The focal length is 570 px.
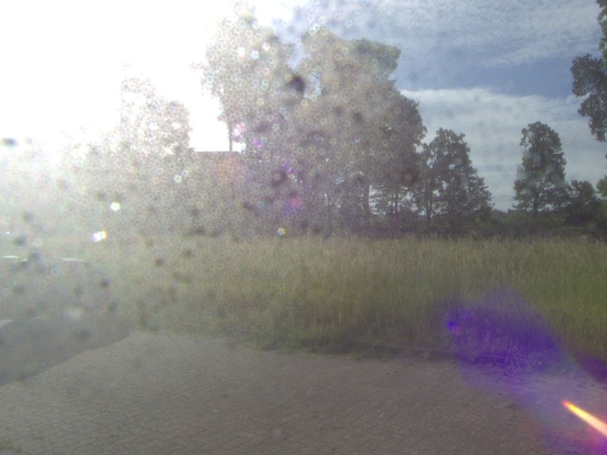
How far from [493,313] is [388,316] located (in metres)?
1.43

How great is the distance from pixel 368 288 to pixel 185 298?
3.53 m

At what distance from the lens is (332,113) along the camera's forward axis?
53132 mm

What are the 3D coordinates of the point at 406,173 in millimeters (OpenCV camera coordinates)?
(9203, -4657, 50455)

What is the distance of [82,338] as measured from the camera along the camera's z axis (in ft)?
28.8

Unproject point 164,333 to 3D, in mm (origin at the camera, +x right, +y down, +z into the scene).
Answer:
(-2111, 1567, 9076)

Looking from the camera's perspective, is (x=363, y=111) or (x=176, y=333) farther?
(x=363, y=111)

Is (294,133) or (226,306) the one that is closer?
(226,306)

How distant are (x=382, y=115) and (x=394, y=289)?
5103 cm

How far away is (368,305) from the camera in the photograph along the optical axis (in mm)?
8268

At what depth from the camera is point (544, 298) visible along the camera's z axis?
8.85 m

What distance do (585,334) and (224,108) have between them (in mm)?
49618

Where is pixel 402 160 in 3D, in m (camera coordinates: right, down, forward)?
(8.97, -5.79, 50.89)

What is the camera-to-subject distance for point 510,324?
7.06 m

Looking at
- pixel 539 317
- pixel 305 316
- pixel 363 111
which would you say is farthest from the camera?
pixel 363 111

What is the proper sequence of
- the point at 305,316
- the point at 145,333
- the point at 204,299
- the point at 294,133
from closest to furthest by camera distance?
the point at 305,316, the point at 145,333, the point at 204,299, the point at 294,133

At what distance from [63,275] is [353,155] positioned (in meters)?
49.8

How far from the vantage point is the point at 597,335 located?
645cm

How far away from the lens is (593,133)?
42038 mm

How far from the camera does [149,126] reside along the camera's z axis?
7638cm

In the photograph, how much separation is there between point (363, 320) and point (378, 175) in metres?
54.0

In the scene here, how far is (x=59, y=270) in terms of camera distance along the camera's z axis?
979 cm

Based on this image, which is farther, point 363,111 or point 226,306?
point 363,111
